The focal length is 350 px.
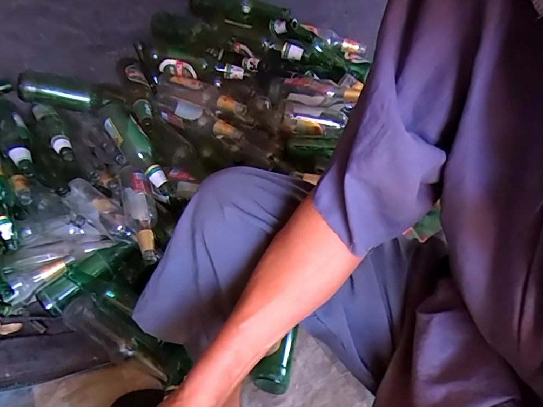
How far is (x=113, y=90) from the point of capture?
2.781 feet

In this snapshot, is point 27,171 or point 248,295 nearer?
point 248,295

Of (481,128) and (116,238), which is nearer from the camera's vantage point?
(481,128)

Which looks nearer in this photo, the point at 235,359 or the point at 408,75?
the point at 408,75

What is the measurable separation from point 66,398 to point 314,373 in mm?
467

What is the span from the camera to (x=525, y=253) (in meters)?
0.232

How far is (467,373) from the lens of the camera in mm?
306

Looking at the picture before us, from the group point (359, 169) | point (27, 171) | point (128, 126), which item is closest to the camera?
point (359, 169)

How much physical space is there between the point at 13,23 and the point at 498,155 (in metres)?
0.856

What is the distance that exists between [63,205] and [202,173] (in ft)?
1.066

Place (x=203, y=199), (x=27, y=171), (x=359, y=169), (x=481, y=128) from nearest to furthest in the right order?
(x=481, y=128) → (x=359, y=169) → (x=203, y=199) → (x=27, y=171)

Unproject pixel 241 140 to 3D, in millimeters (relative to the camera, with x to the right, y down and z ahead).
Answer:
(-70, -143, 793)

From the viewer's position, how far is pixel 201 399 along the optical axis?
0.314 m

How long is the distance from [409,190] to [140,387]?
2.060 feet

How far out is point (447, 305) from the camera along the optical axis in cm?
34.8

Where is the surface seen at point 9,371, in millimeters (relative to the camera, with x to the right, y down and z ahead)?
(-493, 318, 618)

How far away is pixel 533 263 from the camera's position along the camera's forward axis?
0.749 ft

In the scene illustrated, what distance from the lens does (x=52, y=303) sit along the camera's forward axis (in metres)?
0.672

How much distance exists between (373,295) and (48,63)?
0.827m

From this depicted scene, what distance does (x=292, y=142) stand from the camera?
85.5cm

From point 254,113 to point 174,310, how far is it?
62.3 cm

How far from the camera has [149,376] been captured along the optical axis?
25.61 inches

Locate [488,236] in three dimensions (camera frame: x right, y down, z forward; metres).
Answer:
(0.144, 0.022, 0.250)
